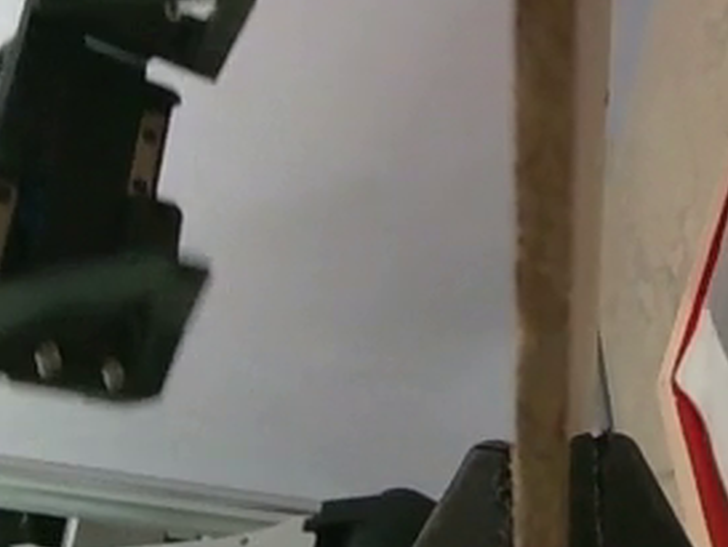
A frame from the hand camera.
Is pixel <500, 193> nearer the camera than pixel <548, 36>, or is it the reverse?
pixel <548, 36>
Less than 4 centimetres between the lens and pixel <545, 124>?
nope
What is the distance between the camera and pixel <446, 233>? A rough figure will do.
84 centimetres
Depth estimate for pixel <356, 390>, please. A rough figure will do.
93 centimetres
Estimate depth: pixel <153, 334>. A rough figure will do.
34 centimetres
